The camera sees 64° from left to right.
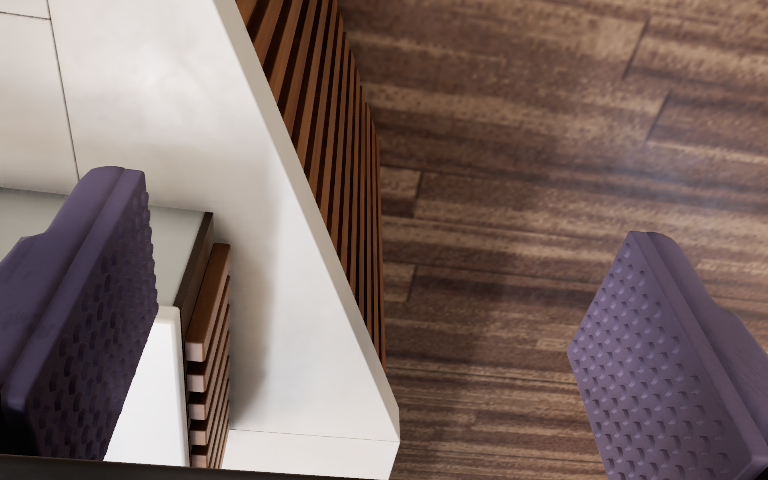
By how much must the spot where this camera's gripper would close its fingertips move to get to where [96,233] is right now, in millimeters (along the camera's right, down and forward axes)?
(-46, -8, -33)

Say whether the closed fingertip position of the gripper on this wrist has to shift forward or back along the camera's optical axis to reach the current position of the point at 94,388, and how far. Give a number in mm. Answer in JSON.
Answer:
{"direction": "back", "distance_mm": 34}

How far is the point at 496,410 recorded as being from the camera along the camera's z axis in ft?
7.779

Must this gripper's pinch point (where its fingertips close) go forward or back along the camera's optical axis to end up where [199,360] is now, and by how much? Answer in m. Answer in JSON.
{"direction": "forward", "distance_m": 0.425}

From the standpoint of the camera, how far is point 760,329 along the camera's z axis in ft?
6.924

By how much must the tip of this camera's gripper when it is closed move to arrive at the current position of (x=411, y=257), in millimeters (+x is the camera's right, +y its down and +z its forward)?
(84, 46, 1740)

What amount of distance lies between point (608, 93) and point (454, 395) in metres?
1.255

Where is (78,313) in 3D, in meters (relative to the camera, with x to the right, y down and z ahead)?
(-0.044, 0.011, 0.088)

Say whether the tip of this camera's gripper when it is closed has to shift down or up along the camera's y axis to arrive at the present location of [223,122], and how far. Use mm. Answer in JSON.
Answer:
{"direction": "up", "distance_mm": 114}

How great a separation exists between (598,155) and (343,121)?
2.812 ft

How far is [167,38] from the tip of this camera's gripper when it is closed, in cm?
45.6

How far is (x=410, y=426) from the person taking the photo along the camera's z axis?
2.426m

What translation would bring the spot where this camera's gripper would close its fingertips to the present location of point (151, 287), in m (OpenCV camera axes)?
(-0.048, 0.003, -0.003)

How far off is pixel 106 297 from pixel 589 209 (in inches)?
70.49

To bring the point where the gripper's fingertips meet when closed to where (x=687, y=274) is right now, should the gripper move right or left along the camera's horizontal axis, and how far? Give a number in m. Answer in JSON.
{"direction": "right", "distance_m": 0.057}

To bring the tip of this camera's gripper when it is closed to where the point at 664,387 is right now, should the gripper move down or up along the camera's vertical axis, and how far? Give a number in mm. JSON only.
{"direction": "down", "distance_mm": 19}

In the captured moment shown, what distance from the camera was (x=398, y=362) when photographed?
2.179 meters

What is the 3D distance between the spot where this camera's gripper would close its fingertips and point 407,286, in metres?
1.823

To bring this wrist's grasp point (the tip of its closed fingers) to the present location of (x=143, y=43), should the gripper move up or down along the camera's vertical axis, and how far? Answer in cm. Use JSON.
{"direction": "up", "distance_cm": 17.1}

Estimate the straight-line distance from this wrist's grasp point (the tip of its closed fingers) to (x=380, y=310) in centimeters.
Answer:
94.9
